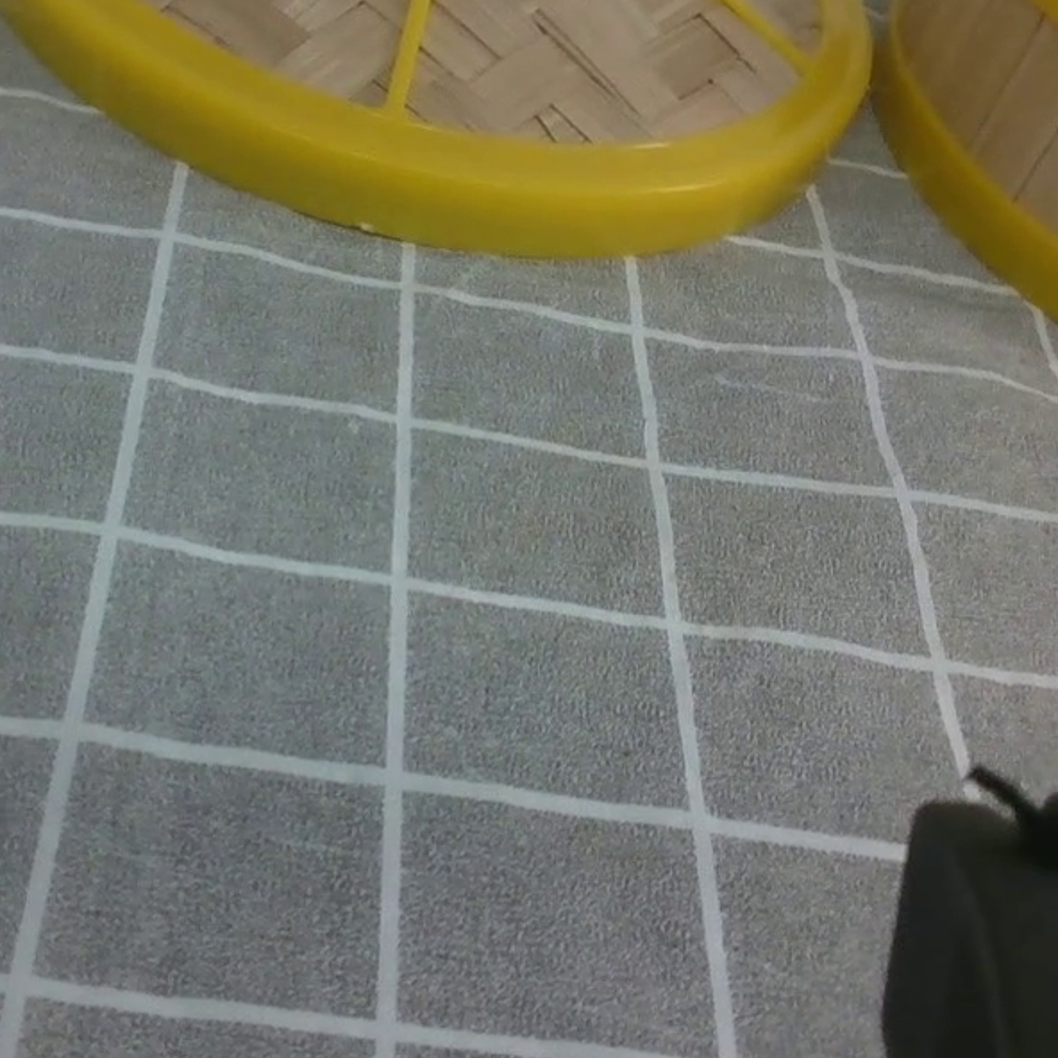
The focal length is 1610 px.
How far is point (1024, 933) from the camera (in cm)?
9.6
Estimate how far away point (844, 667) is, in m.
0.283
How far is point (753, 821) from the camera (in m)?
0.257
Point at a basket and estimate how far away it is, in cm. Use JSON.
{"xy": [506, 50], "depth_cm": 35.1}
